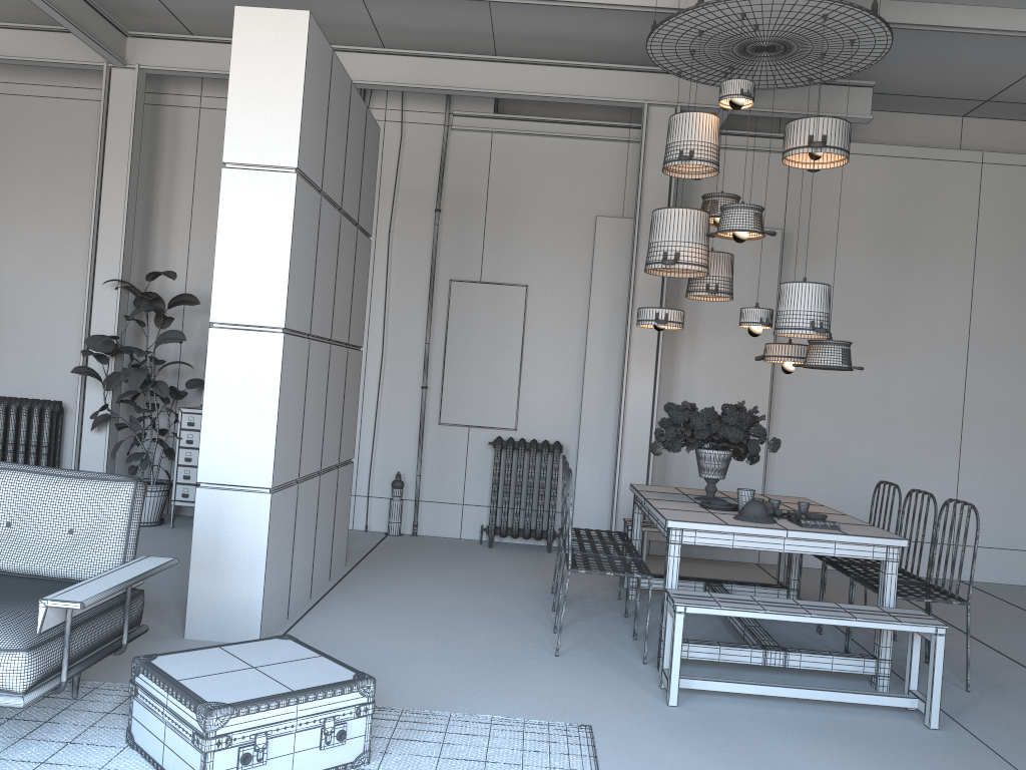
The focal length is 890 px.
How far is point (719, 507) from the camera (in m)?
5.217
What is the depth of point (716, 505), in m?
5.219
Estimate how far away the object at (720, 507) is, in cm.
523.1
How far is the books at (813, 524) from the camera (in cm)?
478.9
